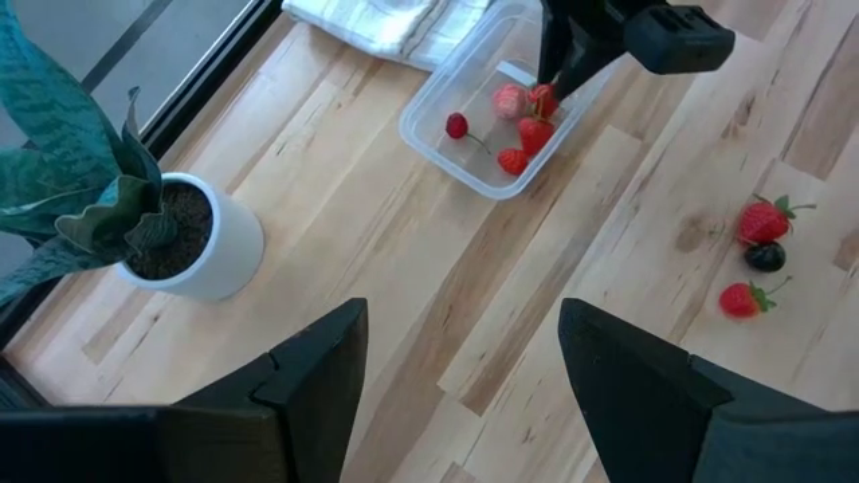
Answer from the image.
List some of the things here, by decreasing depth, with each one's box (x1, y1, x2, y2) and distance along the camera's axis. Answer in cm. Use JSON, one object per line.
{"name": "clear plastic container", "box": [399, 0, 613, 200], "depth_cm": 43.3}
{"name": "red strawberry", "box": [446, 113, 490, 153], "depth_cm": 40.2}
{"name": "red strawberry", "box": [493, 83, 527, 119], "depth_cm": 39.3}
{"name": "red strawberry", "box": [497, 148, 527, 176], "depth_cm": 38.3}
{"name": "red strawberry", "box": [518, 118, 554, 157], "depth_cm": 37.5}
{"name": "red strawberry", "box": [737, 195, 816, 244], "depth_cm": 33.8}
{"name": "black olive", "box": [744, 241, 787, 272], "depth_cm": 33.6}
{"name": "red strawberry", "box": [718, 276, 791, 319], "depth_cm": 33.5}
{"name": "potted snake plant", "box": [0, 0, 263, 306], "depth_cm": 28.6}

